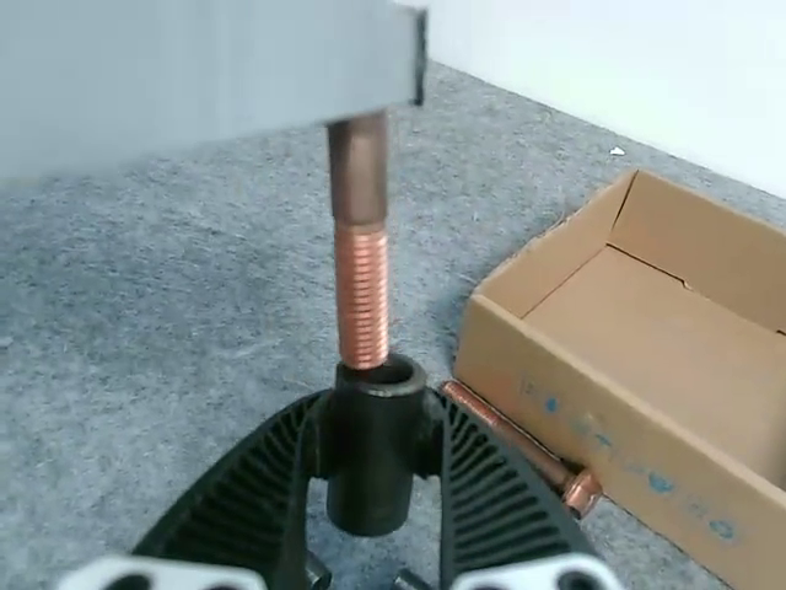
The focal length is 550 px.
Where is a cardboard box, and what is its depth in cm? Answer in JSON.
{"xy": [626, 337], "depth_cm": 28.0}
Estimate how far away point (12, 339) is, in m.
0.25
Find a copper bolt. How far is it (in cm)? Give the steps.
Pixel: (580, 491)
Edge pixels: (477, 395), (594, 504)
Size in the image = √((594 − 477)² + (504 − 395)²) = 160 px
Physical size ≈ 6.4 cm
Distance from the camera = focal length × physical size / size in the image = 550 × 6.4 / 160 = 22.0 cm
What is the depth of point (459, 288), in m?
0.30
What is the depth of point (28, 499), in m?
0.20
